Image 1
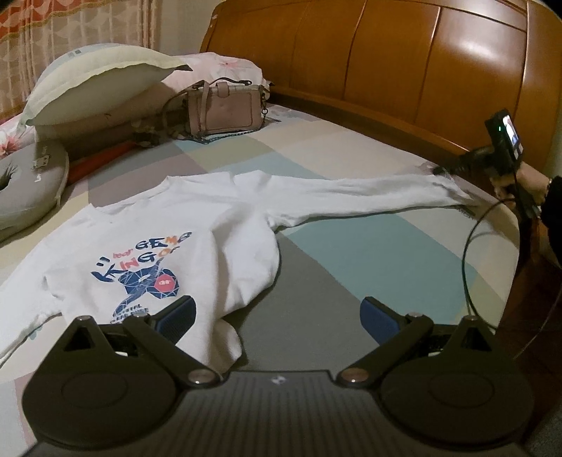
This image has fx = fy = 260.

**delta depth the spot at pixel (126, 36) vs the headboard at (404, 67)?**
885mm

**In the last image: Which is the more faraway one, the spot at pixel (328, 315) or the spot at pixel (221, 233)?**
The spot at pixel (221, 233)

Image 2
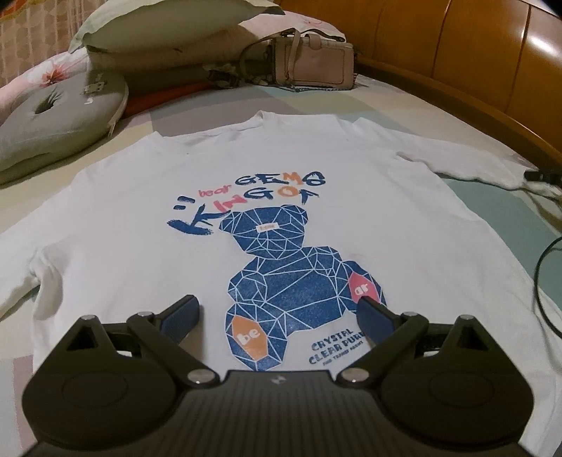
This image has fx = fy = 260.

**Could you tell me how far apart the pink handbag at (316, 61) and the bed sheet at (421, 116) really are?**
287mm

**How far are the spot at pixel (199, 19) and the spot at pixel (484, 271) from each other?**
634mm

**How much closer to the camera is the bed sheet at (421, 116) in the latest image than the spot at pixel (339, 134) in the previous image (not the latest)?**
211mm

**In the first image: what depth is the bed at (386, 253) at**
338mm

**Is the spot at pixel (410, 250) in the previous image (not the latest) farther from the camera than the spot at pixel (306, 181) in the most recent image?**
Yep

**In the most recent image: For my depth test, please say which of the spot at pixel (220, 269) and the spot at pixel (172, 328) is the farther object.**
The spot at pixel (220, 269)

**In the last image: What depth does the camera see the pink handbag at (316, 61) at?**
537mm

